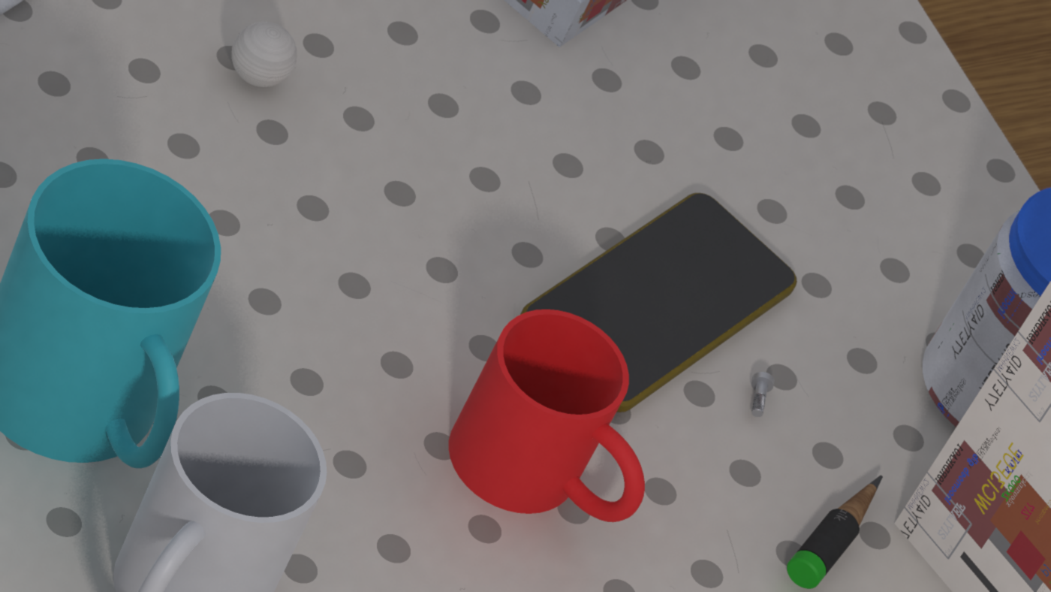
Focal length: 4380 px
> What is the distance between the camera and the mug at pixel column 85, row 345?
6.5 feet
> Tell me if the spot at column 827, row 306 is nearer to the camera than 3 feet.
No
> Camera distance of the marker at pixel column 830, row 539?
7.1 feet
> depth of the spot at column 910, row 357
7.5 feet
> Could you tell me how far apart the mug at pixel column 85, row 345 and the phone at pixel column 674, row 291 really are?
1.2 feet
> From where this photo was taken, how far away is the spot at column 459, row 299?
7.2 feet
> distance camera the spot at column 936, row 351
7.4 feet
